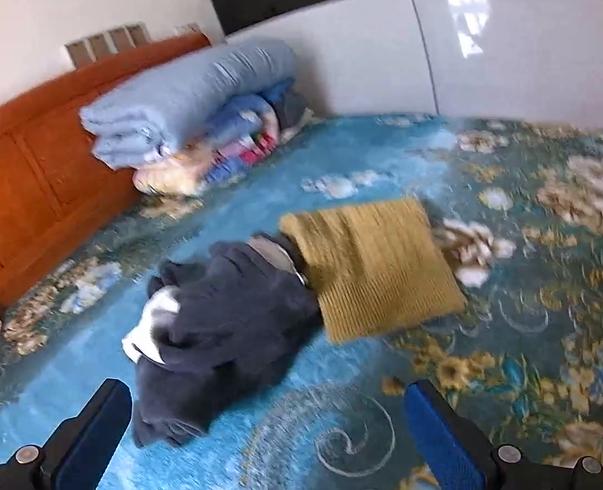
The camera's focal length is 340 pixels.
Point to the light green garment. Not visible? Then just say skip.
skip
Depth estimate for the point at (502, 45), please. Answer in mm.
1049 mm.
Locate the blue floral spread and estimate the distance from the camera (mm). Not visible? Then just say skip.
(545, 348), 309 mm
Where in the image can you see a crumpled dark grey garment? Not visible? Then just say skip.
(228, 321)
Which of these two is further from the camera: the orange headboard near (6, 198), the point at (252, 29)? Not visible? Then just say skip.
The point at (252, 29).
